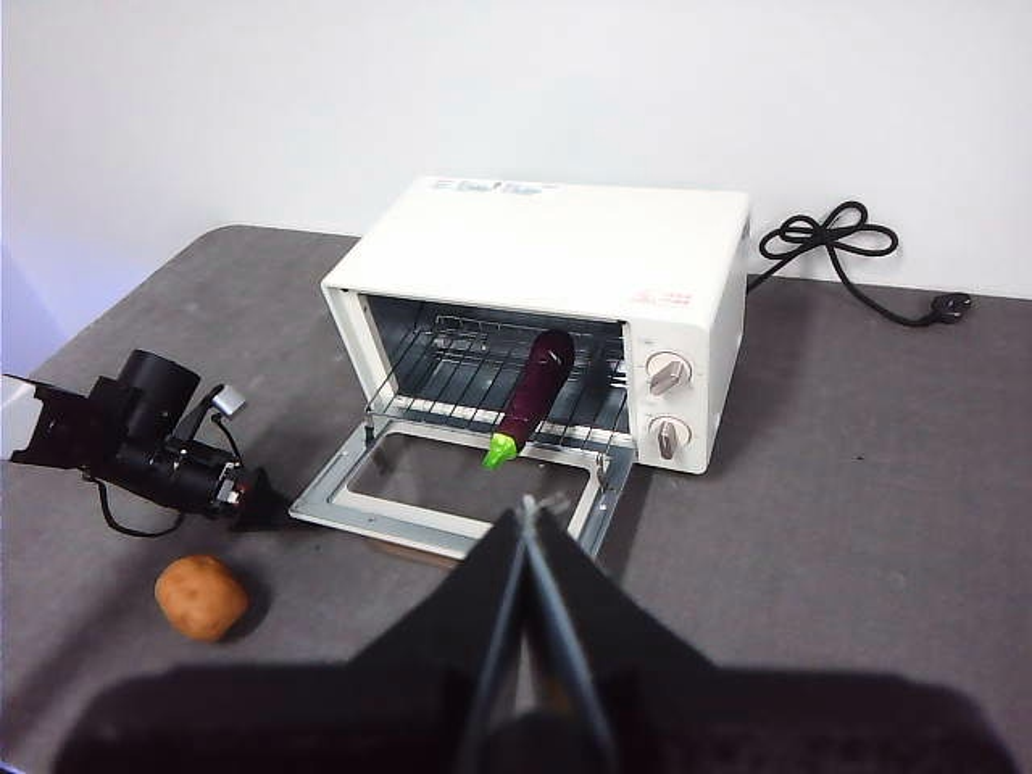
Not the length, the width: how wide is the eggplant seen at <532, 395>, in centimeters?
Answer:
3.6 centimeters
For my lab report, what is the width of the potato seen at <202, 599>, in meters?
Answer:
0.080 meters
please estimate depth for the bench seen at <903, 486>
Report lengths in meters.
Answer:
0.669 meters
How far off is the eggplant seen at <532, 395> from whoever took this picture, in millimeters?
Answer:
657 millimeters
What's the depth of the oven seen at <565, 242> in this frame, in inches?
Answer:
26.2 inches
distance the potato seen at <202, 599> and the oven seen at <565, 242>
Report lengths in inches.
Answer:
17.4 inches
